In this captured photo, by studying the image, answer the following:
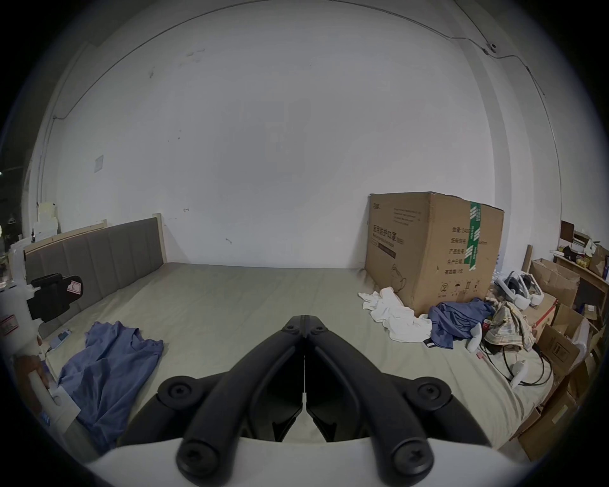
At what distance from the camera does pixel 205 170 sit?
1038mm

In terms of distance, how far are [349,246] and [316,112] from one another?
0.915 m

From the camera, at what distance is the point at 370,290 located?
0.874 meters

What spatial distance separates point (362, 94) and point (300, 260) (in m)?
1.248

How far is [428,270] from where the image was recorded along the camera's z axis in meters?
0.549

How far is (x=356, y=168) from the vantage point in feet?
3.446

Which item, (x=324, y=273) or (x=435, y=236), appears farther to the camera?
(x=324, y=273)

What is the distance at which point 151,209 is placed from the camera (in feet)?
3.557

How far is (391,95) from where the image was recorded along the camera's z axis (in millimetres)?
906

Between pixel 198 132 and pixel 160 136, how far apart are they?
0.383 m

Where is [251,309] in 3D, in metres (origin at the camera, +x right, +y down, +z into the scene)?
(-0.214, 0.266, 0.679)

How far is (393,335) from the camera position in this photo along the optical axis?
50.8 centimetres

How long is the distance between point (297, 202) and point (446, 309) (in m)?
0.979

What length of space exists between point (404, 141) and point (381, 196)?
1.701 feet

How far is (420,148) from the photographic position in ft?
3.275

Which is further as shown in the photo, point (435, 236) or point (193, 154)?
point (193, 154)

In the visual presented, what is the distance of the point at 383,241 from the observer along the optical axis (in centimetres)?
89.0

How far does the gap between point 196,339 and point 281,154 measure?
1.056 metres

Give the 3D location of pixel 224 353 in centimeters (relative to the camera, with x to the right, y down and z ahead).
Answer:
(-23.6, 32.2, 43.9)

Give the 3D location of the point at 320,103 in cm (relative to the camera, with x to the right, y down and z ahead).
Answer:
(10.6, -92.1, 94.2)

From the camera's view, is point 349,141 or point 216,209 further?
point 216,209
